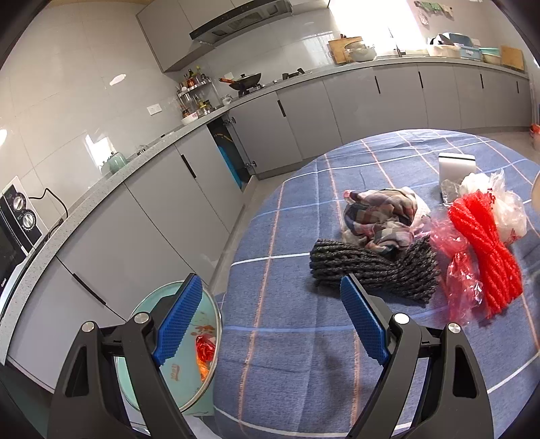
3D distance between the surface at 184,187 and the surface at 112,258 - 53 centimetres
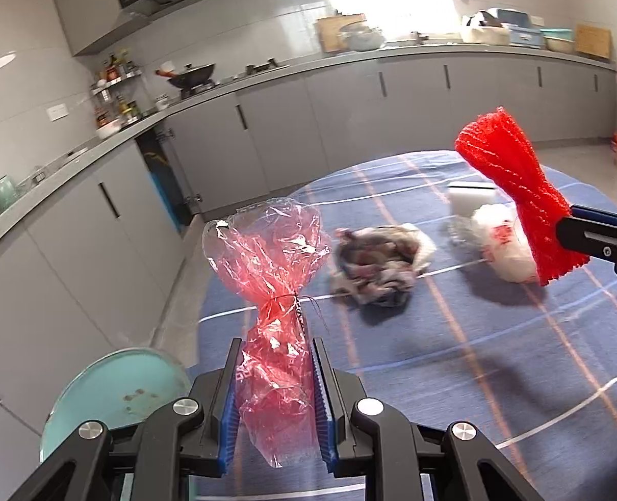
3D distance between the surface at 106,162 and the surface at 82,76 - 131 centimetres
